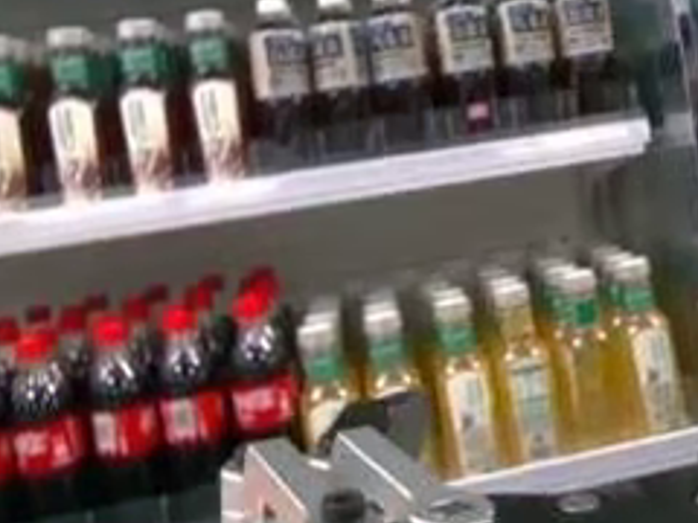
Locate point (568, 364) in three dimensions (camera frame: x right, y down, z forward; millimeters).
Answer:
(246, 117, 1065)

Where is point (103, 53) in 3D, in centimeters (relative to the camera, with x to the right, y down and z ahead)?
(-25.6, -22.5, 109.8)

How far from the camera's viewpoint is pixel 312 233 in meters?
1.370

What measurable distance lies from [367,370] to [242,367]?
130 mm

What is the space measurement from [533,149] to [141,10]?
0.605 m

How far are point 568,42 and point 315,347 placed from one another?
44.7 cm

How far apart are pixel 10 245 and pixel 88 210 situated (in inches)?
3.28

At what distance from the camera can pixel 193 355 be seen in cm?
107.3

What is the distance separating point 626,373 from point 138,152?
58.3cm

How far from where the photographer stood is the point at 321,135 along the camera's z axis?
1.092 metres

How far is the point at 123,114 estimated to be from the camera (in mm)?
1084

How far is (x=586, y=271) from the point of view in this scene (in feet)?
3.514

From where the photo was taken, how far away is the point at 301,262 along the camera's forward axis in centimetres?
137.3

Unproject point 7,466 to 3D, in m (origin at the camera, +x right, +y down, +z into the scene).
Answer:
(-0.326, 0.199, 1.070)

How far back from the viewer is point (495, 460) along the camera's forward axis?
3.474ft

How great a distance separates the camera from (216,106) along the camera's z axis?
1.077 metres

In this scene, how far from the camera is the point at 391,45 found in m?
1.080

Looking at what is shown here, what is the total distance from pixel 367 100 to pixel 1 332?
48.3 cm
